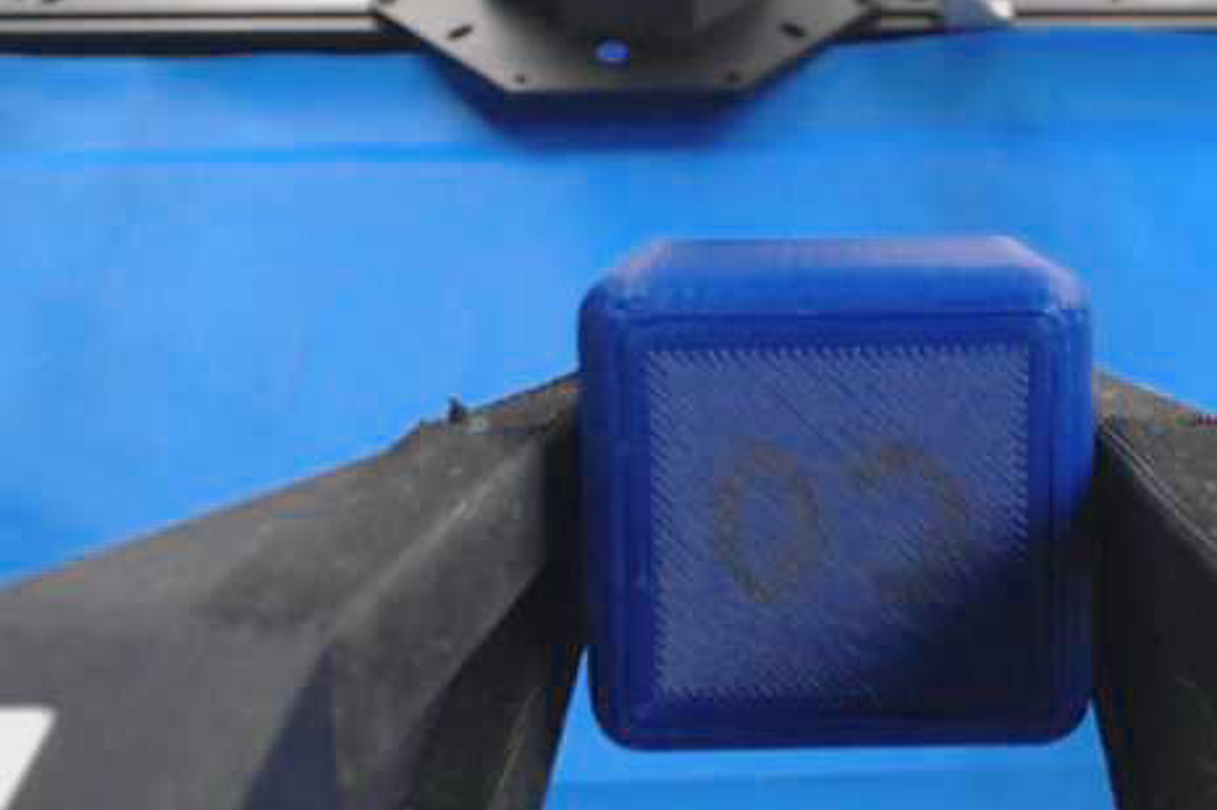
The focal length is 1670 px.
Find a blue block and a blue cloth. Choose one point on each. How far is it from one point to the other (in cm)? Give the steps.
Blue block: pixel (835, 431), depth ≈ 14.5 cm
Blue cloth: pixel (266, 258), depth ≈ 57.4 cm
Difference in the image plane ≈ 19.2 cm
Depth difference = 57.4 - 14.5 = 42.9 cm
Distance = √(difference in the image plane² + depth difference²) = √(19.2² + 42.9²) = 47.0 cm
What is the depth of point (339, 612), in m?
0.10
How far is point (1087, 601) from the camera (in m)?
0.14
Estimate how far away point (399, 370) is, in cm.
54.1
